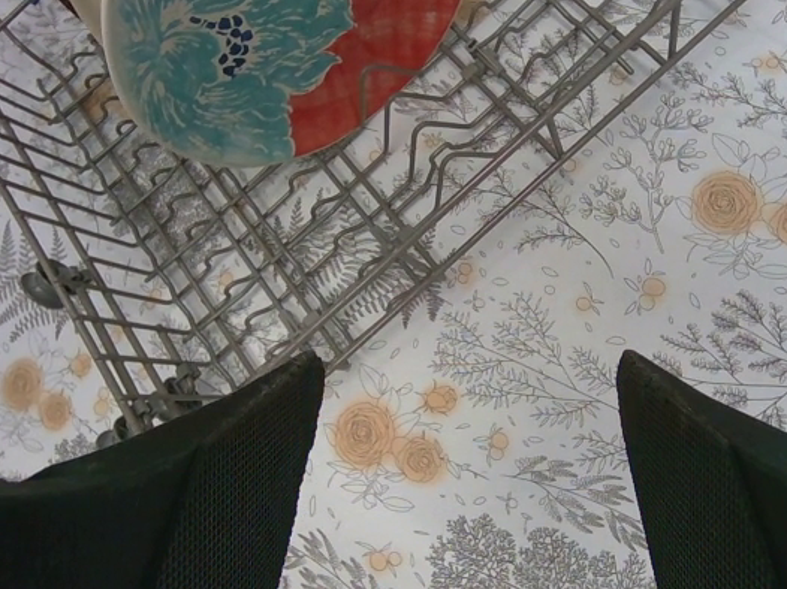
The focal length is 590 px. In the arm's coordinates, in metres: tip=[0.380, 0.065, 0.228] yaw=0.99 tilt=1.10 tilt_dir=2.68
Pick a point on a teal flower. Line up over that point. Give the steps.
Teal flower: at (219, 33)
Spot straight below the gripper: (556, 393)
Gap right in the image ≈ -0.149 m
Gap up in the image ≈ 0.175 m
Image right, in the arm's axes = (cos(yaw), sin(yaw)) = (cos(0.99), sin(0.99)) = (0.549, 0.836)
Image up, in the arm's axes = (-sin(yaw), cos(yaw)) = (-0.836, 0.549)
Move = gap right × image right + gap up × image up = -0.149 × (0.549, 0.836) + 0.175 × (-0.836, 0.549) = (-0.228, -0.028) m
Target = tip + move = (0.380, 0.065) + (-0.228, -0.028) = (0.152, 0.037) m
Distance to move = √((-0.228)² + (-0.028)²) = 0.230 m
Lined up to begin with (within 0.02 m)? 0.230 ≥ 0.02, so no
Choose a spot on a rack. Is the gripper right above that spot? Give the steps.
Rack: at (195, 274)
Spot straight below the gripper: (556, 393)
Gap right in the image ≈ -0.260 m
Gap up in the image ≈ 0.088 m
Image right, in the arm's axes = (cos(yaw), sin(yaw)) = (cos(0.99), sin(0.99)) = (0.549, 0.836)
Image up, in the arm's axes = (-sin(yaw), cos(yaw)) = (-0.836, 0.549)
Move = gap right × image right + gap up × image up = -0.260 × (0.549, 0.836) + 0.088 × (-0.836, 0.549) = (-0.216, -0.169) m
Target = tip + move = (0.380, 0.065) + (-0.216, -0.169) = (0.164, -0.104) m
Distance to move = √((-0.216)² + (-0.169)²) = 0.274 m
Lined up (within 0.02 m)? 0.274 ≥ 0.02, so no
